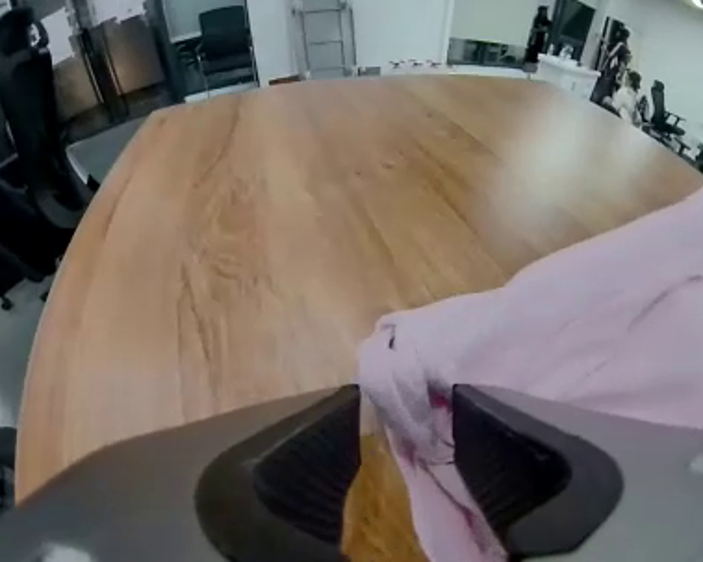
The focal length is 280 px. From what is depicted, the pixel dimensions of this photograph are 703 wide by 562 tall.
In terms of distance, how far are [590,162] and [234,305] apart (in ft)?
1.433

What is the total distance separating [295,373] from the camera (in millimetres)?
150

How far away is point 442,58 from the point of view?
287.6 centimetres

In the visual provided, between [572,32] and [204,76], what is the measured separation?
5703 mm

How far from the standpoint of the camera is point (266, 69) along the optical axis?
252.8 centimetres

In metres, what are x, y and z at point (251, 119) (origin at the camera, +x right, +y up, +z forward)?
(-0.152, 0.228, 0.364)

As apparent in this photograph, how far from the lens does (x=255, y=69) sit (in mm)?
2485

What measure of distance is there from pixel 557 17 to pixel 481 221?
18.707 ft

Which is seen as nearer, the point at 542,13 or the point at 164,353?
the point at 164,353

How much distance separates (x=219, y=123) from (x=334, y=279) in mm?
346

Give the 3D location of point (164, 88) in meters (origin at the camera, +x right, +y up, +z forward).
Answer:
(-2.256, 2.122, 2.563)

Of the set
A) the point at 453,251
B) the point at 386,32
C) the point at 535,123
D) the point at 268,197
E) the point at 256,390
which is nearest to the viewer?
the point at 256,390

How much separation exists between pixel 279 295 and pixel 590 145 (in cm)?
47.8

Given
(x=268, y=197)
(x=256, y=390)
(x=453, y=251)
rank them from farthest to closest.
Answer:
(x=268, y=197), (x=453, y=251), (x=256, y=390)

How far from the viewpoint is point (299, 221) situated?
0.221 metres

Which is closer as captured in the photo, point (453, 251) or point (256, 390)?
point (256, 390)

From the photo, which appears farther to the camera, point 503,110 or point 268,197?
point 503,110

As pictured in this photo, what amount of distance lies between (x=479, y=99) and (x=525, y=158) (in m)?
0.231

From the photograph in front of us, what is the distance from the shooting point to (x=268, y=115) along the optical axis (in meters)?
0.369

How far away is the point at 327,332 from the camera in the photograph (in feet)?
0.535

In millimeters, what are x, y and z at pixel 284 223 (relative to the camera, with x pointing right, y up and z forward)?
(-54, 45, 222)

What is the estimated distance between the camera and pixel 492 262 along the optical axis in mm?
185

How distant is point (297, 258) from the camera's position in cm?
19.8
